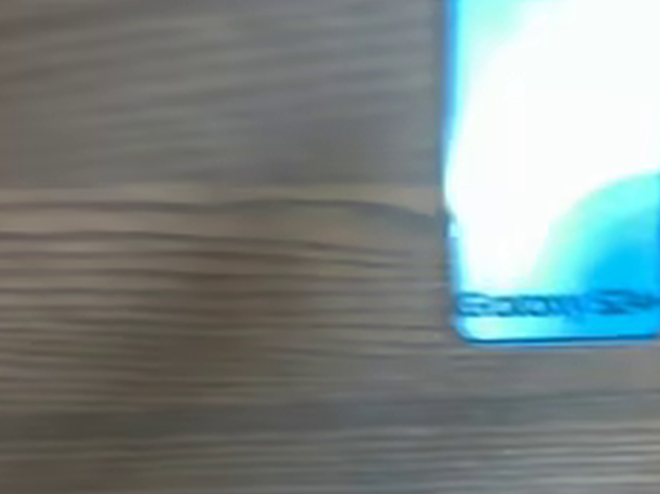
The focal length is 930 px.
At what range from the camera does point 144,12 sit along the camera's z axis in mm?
316

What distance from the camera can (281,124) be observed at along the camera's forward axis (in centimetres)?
31.5

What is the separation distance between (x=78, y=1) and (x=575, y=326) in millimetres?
187

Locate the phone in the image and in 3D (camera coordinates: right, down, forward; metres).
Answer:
[564,101], at (0.077, -0.048, 0.301)

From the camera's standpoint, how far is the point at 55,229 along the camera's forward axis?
0.322 meters

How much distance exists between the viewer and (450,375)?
317 mm

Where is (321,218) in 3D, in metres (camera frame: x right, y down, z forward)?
(-0.001, -0.009, 0.316)

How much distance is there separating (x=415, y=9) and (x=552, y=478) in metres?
0.166

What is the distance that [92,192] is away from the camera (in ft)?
1.051

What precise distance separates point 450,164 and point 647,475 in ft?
0.432

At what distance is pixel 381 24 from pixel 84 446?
17.0cm

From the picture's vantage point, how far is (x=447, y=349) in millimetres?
317

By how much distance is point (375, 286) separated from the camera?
12.47 inches

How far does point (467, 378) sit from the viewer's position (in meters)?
0.317

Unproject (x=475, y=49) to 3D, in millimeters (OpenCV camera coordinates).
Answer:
(47, -63, 302)
